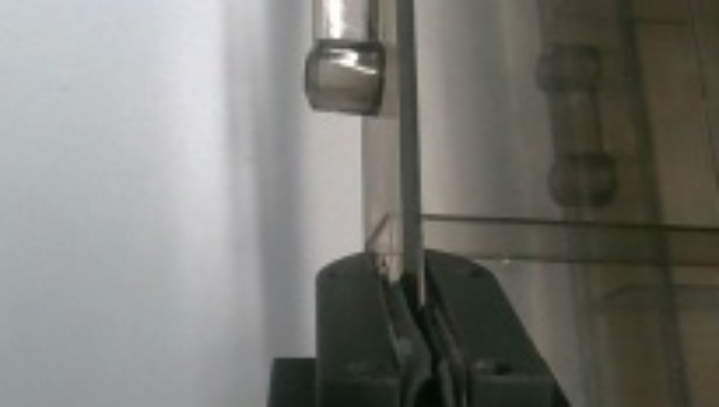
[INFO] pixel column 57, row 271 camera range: 15.8 cm
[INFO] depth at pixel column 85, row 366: 15.2 cm
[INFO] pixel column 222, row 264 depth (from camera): 16.4 cm
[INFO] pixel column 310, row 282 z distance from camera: 16.5 cm
